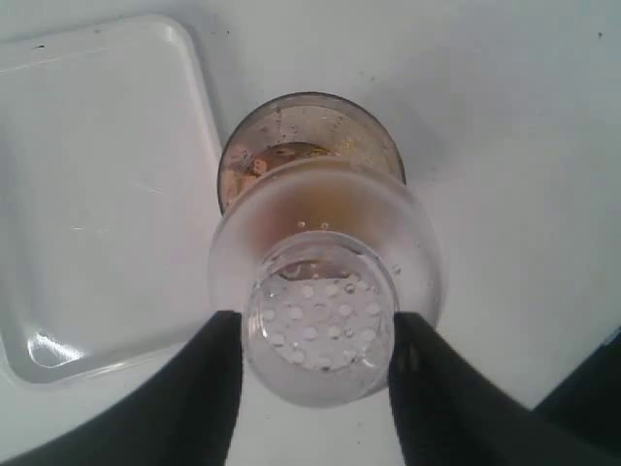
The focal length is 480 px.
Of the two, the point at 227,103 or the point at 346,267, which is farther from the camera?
the point at 227,103

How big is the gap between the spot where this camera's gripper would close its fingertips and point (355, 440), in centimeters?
27.4

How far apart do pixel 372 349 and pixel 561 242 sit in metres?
0.323

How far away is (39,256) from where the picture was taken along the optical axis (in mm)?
344

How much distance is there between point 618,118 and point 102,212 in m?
0.409

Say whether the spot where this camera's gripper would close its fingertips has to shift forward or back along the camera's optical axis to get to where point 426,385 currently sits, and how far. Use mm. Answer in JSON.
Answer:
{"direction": "back", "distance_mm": 34}

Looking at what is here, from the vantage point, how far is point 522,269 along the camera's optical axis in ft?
1.220

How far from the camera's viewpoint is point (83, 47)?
0.357 metres

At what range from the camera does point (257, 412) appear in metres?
0.351

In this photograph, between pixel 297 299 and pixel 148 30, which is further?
pixel 148 30

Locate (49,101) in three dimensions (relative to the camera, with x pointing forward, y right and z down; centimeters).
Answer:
(35.3, -19.0, -8.1)

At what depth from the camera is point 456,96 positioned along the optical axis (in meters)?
0.379

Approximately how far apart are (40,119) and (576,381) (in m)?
0.446

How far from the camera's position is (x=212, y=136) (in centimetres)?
36.1

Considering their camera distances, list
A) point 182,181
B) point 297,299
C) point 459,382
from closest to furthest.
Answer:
point 459,382
point 297,299
point 182,181

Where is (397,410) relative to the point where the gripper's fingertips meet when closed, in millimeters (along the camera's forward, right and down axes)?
(-13, 18, 12)

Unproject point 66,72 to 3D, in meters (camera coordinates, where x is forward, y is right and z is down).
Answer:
(0.356, -0.179, -0.103)

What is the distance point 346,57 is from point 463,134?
0.109 meters

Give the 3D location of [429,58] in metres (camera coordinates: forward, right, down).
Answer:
(0.380, 0.095, -0.121)

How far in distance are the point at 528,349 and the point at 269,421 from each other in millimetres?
203

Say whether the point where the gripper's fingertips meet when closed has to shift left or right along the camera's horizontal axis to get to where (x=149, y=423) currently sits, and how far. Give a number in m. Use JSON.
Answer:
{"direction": "left", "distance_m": 0.025}

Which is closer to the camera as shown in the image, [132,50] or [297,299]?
[297,299]

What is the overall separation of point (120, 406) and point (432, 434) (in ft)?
0.167

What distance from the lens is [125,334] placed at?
0.345 metres

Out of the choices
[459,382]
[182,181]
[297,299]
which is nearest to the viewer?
[459,382]

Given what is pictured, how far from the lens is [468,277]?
368mm

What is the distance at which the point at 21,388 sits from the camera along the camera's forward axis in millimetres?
335
